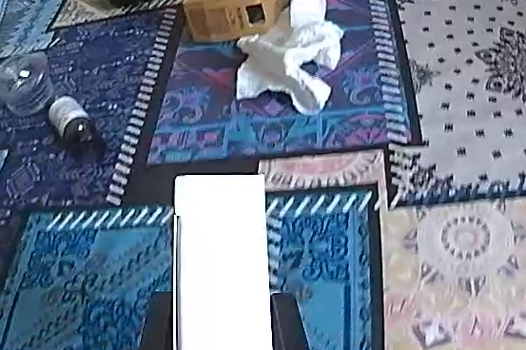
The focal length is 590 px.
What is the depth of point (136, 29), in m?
0.551
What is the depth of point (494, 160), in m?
0.339
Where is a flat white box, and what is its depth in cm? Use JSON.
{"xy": [222, 292], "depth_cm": 11.0}
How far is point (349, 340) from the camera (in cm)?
29.1
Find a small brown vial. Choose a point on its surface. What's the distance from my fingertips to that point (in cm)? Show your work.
Where the fingertips would meet: at (219, 329), depth ~ 12.9 cm
Small brown vial: at (74, 121), depth ~ 43.7 cm
Forward = object depth - fingertip depth = 43.7 - 12.9 = 30.8 cm
Right of the fingertips ~ -10.7 cm
Down from the fingertips ~ -7.2 cm
Distance = sqrt(forward**2 + right**2 + down**2) = sqrt(30.8**2 + (-10.7)**2 + (-7.2)**2) = 33.4 cm
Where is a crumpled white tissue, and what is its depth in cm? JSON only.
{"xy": [288, 54], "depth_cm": 39.2}
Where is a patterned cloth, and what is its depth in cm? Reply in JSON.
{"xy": [497, 282], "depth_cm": 28.7}
